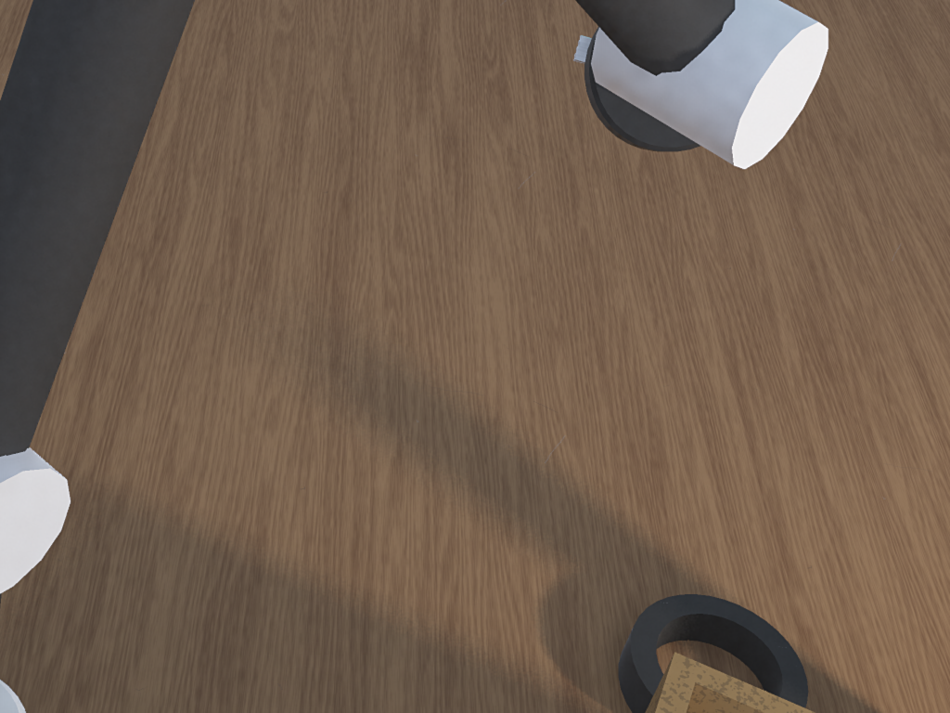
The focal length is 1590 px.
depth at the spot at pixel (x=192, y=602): 880 millimetres
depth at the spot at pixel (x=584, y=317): 1185 millimetres
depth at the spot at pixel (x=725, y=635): 946 millimetres
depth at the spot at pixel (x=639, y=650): 902 millimetres
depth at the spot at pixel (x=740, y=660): 949 millimetres
